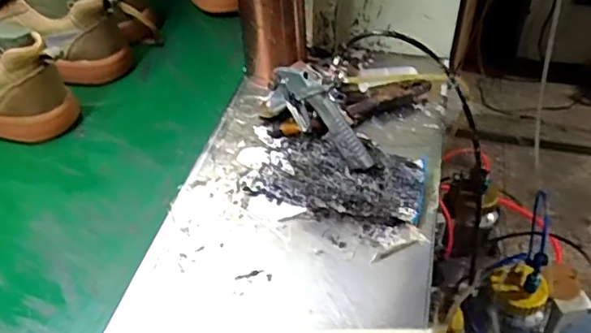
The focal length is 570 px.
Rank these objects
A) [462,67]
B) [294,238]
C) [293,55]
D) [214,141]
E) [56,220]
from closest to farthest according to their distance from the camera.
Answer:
1. [294,238]
2. [56,220]
3. [214,141]
4. [293,55]
5. [462,67]

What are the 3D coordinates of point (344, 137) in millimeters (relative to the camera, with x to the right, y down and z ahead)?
(45, -27, 524)

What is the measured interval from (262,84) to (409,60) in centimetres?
18.5

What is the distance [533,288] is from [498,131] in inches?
30.27

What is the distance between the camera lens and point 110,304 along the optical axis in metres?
0.463

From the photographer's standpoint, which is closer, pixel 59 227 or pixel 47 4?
pixel 59 227

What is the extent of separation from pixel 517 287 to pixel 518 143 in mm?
737

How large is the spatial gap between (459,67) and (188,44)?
127.6 centimetres

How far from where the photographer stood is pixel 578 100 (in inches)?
66.69

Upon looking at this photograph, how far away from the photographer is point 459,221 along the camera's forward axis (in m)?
1.194

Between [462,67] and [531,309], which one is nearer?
[531,309]

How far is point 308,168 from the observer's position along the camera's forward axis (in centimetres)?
55.3

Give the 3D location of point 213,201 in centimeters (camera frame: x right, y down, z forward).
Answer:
(-7.7, 3.2, 53.3)

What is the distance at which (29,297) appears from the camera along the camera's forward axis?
475mm

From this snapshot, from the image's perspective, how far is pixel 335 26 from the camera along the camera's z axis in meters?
0.699

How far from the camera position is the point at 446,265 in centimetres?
122.3

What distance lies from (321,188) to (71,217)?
244 mm

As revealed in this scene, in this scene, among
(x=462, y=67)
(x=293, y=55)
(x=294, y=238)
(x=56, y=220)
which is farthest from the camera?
(x=462, y=67)

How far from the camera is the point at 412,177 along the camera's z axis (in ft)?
1.738

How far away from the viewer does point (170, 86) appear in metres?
0.736

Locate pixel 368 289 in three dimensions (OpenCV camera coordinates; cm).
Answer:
(5.8, 9.9, 45.6)

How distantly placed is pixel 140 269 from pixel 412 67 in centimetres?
38.5

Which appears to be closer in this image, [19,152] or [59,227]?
[59,227]
